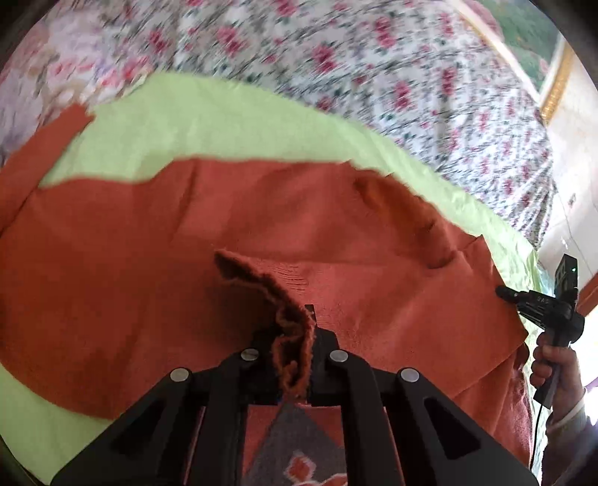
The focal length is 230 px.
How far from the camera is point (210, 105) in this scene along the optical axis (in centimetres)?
24.8

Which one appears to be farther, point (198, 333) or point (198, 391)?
point (198, 333)

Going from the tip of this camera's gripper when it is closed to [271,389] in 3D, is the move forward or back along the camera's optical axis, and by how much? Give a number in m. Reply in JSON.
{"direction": "back", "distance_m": 0.063}

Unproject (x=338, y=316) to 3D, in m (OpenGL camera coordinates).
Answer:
(0.029, -0.045, -0.152)

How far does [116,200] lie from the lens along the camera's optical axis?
0.461ft

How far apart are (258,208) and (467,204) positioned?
1.387 feet

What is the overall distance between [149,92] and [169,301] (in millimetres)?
319

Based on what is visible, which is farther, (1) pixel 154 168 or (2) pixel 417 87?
(2) pixel 417 87

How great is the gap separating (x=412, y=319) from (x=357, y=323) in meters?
0.05

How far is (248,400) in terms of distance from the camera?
0.07 meters

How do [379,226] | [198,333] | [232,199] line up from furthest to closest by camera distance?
[379,226]
[232,199]
[198,333]

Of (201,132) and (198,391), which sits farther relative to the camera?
(201,132)

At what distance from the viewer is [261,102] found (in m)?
0.28

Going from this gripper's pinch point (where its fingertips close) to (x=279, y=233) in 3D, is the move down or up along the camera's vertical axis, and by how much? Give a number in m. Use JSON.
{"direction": "up", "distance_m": 0.048}

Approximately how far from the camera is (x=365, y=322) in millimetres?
155

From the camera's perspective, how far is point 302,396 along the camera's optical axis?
67 millimetres

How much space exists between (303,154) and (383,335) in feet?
0.71

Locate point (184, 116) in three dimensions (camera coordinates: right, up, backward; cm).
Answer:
(-13.6, 16.5, -22.5)

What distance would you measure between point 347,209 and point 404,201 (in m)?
0.08

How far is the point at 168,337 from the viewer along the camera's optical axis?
0.359 feet

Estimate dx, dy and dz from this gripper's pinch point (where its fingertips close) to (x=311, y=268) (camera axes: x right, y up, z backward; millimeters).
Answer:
(11, 22, -30)

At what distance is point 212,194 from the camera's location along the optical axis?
0.17m

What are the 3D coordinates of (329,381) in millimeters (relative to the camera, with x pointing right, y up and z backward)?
(12, -45, -71)

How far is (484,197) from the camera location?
407 mm

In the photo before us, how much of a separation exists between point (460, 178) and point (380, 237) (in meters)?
0.34

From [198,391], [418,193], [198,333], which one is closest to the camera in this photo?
[198,391]

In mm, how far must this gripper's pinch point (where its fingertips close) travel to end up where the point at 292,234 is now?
69
